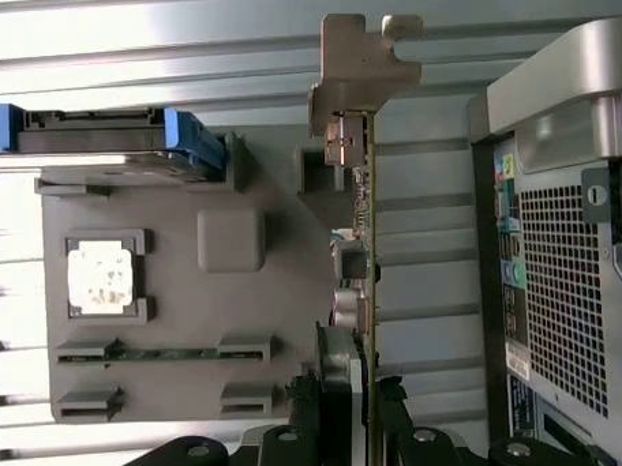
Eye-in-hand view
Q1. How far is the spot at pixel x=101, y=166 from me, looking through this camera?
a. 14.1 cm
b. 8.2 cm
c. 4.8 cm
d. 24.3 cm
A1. d

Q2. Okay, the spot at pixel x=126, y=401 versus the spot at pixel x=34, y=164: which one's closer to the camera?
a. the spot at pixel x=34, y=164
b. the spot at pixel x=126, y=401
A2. a

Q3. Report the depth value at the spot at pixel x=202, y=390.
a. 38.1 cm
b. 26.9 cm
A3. a

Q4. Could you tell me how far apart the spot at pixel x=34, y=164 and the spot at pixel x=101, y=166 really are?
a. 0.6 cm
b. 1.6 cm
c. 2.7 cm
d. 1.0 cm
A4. c

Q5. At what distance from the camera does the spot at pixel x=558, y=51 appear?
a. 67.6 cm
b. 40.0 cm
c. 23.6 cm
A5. c

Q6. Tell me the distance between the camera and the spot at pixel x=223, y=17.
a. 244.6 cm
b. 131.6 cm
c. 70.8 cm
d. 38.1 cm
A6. d

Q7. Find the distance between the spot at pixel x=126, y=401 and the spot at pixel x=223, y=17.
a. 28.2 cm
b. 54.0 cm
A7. a

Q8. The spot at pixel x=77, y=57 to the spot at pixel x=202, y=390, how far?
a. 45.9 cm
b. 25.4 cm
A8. b

